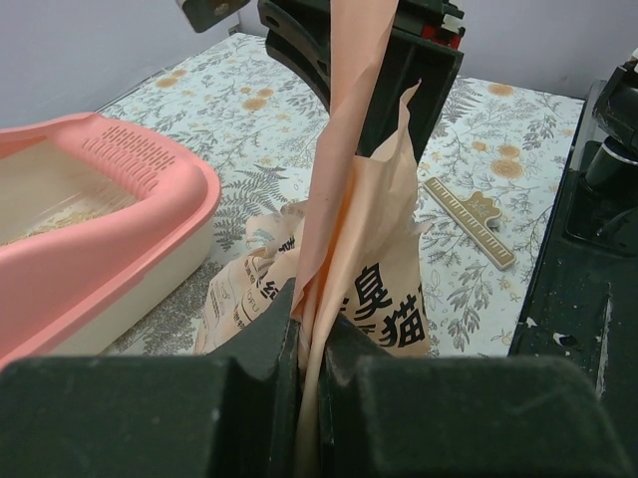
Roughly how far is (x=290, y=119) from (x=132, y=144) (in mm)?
265

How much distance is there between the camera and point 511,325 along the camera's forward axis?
35.8 cm

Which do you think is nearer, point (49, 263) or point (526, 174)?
point (49, 263)

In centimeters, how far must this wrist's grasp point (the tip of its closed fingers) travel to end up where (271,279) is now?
2.0

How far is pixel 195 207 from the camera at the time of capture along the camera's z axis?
1.194ft

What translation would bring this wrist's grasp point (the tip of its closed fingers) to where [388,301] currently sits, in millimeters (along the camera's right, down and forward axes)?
(35, 8, 22)

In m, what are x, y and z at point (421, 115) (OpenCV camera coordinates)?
(0.055, -0.064, 0.196)

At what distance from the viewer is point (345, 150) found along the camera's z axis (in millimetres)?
87

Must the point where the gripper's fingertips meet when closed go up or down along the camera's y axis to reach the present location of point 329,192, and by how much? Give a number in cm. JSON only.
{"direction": "up", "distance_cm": 2.9}

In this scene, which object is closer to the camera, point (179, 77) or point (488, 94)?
point (488, 94)

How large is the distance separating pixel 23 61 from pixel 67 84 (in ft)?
0.23

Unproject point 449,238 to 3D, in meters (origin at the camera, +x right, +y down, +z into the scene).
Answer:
(0.153, -0.005, 0.433)

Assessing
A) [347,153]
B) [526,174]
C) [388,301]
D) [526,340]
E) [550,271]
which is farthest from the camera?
[526,174]

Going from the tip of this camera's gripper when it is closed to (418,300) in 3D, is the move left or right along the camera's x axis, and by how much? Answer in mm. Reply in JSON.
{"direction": "right", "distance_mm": 51}

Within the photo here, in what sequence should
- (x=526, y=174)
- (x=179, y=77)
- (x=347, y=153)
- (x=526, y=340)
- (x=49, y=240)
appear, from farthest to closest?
(x=179, y=77) > (x=526, y=174) > (x=526, y=340) > (x=49, y=240) > (x=347, y=153)

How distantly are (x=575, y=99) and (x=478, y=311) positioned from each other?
0.52 metres

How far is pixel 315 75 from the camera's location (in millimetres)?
224

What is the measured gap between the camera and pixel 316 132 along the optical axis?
1.930 ft

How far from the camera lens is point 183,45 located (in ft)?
2.68

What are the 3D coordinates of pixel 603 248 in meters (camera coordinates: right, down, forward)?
(0.310, 0.006, 0.409)

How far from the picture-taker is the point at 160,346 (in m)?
0.36

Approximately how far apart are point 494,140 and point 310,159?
263 millimetres

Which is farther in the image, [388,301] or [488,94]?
[488,94]

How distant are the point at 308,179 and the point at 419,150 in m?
0.32

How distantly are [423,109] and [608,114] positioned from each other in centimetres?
32.2

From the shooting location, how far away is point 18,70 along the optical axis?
1.909 ft

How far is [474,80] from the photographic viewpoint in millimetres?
673
